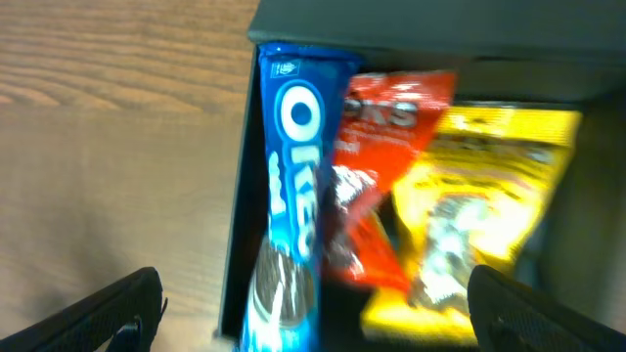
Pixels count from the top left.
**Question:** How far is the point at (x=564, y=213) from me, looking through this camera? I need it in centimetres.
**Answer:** 20.0cm

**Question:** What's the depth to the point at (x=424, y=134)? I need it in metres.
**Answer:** 0.183m

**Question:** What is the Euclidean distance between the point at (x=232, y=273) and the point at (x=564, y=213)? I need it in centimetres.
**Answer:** 21.0cm

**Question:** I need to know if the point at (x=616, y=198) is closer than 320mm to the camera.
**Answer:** yes

